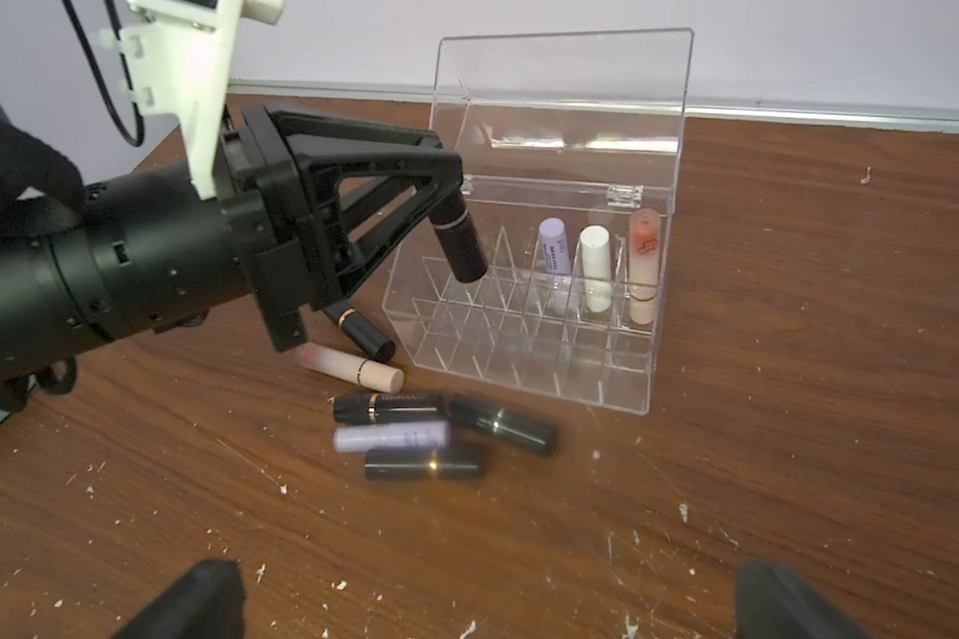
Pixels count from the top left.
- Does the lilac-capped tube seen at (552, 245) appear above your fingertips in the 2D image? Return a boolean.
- True.
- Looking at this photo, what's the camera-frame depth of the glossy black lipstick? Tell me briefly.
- About 28.4 cm.
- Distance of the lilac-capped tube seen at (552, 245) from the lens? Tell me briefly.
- The lilac-capped tube seen at (552, 245) sits about 37.2 cm away.
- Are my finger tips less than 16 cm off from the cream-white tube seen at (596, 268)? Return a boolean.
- False
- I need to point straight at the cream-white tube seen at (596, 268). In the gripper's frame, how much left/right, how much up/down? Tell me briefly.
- You'd move 8.7 cm right and 7.1 cm down.
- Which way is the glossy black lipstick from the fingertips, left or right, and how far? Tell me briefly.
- About 0.4 cm left, I think.
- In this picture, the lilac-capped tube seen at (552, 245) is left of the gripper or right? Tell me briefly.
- Hmm, right.
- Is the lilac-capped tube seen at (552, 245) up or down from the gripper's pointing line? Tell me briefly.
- It's down.
